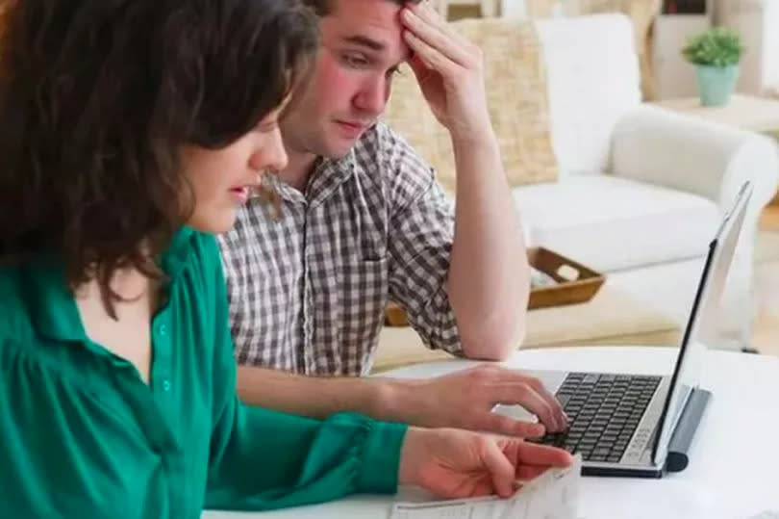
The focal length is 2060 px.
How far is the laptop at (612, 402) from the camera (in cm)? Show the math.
Endpoints: (537, 377), (752, 185)
Actual span ≈ 30.4 cm
Apparent span = √((752 - 537)² + (377 - 185)²) = 288 px
Depth = focal length × actual span / apparent span = 2060 × 30.4 / 288 = 217.4 cm
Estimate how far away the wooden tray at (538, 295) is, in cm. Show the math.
Endpoints: (385, 309), (605, 281)
Actual span ≈ 38.6 cm
Apparent span = √((605 - 385)² + (309 - 281)²) = 222 px
Depth = focal length × actual span / apparent span = 2060 × 38.6 / 222 = 358.2 cm
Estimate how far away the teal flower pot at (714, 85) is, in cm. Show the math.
Endpoints: (695, 75), (738, 75)
Actual span ≈ 11.6 cm
Apparent span = 738 - 695 = 43 px
Depth = focal length × actual span / apparent span = 2060 × 11.6 / 43 = 555.7 cm
